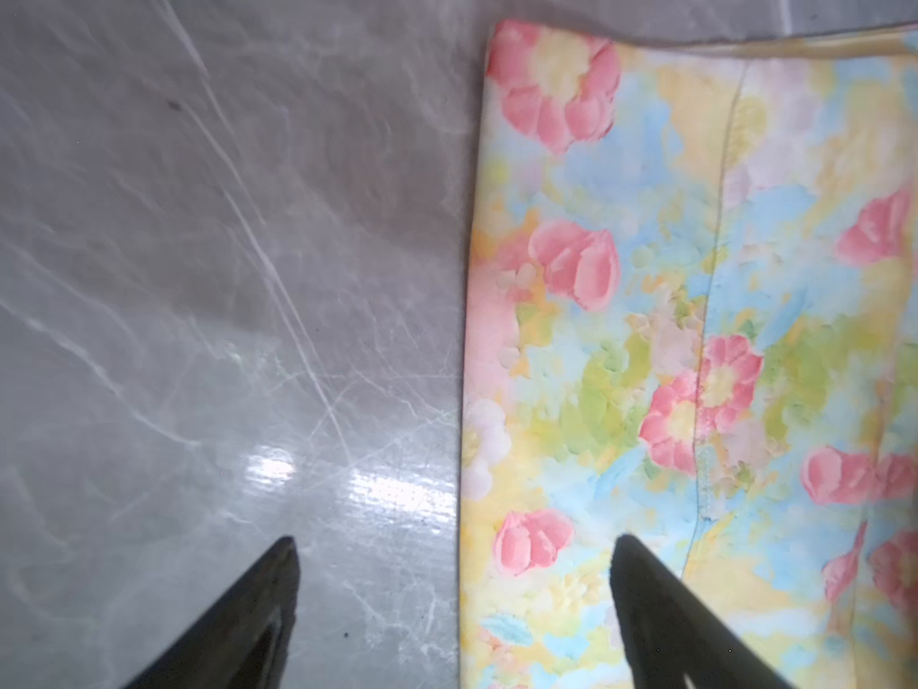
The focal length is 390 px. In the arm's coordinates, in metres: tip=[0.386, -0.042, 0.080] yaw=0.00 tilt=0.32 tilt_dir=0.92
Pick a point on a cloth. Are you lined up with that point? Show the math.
Cloth: at (745, 369)
Spot straight below the gripper: (430, 437)
Error right in the image ≈ 0.144 m
Error up in the image ≈ 0.018 m
Image right, in the arm's axes = (cos(yaw), sin(yaw)) = (cos(0.00), sin(0.00)) = (1.000, 0.000)
Image up, in the arm's axes = (-sin(yaw), cos(yaw)) = (0.000, 1.000)
Move = error right × image right + error up × image up = 0.144 × (1.000, 0.000) + 0.018 × (0.000, 1.000) = (0.144, 0.018) m
New position = tip + move = (0.386, -0.042) + (0.144, 0.018) = (0.530, -0.024) m
Length of the move = √(0.144² + 0.018²) = 0.145 m
Lined up (within 0.02 m)? 0.145 ≥ 0.02, so no
